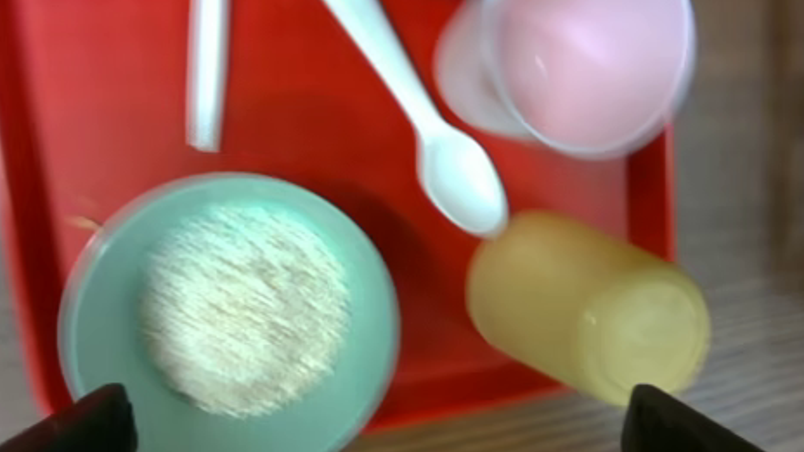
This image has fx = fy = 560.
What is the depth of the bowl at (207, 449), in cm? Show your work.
True size ≈ 12.0 cm
Edges: (118, 215), (346, 442)
Size in the image = √((346 - 118)² + (442 - 215)²) = 322 px
Depth = focal length · true size / size in the image = 560 · 12.0 / 322 = 20.9 cm
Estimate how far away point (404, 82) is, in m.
0.25
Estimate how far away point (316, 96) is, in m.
0.25
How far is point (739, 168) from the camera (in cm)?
30.6
